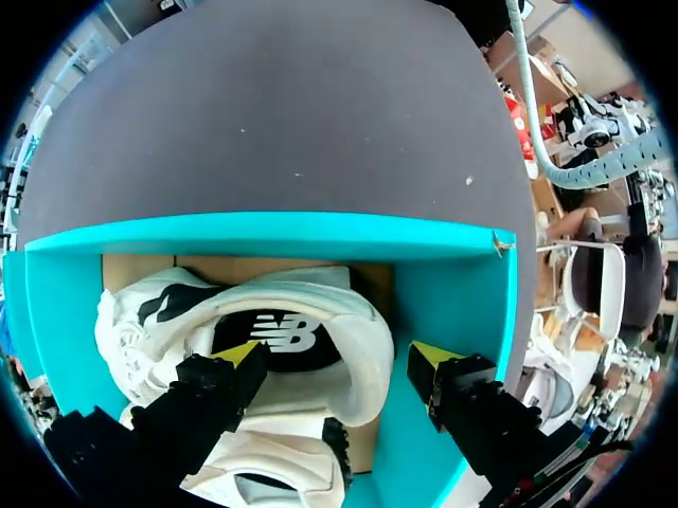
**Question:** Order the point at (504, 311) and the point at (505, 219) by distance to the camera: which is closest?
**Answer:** point at (504, 311)

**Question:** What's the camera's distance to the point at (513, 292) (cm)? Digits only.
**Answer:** 6

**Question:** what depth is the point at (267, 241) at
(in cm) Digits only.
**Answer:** 7

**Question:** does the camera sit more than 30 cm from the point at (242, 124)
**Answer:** No

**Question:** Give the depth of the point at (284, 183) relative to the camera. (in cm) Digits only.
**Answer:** 20

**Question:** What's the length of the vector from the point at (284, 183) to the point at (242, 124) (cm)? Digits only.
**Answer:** 9

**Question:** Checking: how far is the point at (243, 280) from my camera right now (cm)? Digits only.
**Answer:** 19

